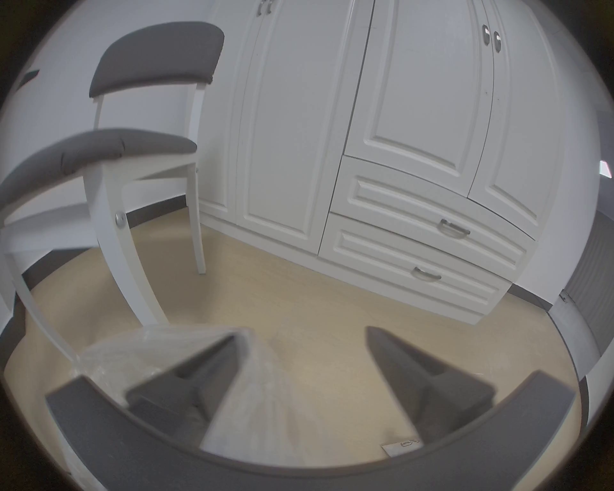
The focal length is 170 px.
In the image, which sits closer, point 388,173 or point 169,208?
point 388,173

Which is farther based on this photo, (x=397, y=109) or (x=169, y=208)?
(x=169, y=208)

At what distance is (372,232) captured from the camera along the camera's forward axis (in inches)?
20.42

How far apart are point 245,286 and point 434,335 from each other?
0.707 m

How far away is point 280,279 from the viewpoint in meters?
0.605

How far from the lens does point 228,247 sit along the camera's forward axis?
0.706 metres

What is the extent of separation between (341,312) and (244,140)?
70.6 centimetres

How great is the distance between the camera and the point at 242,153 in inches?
21.98

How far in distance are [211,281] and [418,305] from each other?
2.617 ft

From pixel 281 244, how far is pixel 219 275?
0.276 metres

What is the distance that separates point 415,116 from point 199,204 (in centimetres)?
97.7

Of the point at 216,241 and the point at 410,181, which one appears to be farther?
the point at 216,241

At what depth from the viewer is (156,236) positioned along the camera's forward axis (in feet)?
2.141

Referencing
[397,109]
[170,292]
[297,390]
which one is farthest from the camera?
[170,292]

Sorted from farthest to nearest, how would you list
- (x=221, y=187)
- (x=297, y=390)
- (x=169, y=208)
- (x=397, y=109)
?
(x=169, y=208), (x=221, y=187), (x=397, y=109), (x=297, y=390)

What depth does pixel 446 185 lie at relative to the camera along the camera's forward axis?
0.373 metres

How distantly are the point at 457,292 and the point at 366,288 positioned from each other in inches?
14.39

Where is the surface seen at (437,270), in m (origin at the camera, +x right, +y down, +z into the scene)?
(0.452, 0.083, 0.481)

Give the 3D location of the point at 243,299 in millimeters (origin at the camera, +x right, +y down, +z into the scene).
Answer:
(-203, 168, 492)

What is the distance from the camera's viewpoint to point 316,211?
0.559 m

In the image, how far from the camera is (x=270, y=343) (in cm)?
38.8

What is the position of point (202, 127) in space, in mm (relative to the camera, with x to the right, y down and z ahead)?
(-465, -529, 560)

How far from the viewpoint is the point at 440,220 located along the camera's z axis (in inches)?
16.33
